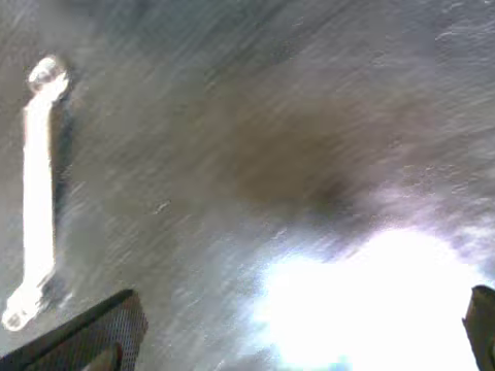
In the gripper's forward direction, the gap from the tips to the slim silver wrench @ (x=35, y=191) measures 146 millimetres.
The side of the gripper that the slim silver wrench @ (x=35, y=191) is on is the left.
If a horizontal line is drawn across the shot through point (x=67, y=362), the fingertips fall above it.
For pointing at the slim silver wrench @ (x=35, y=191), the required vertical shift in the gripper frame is down.
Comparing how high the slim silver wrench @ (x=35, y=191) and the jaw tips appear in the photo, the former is higher.
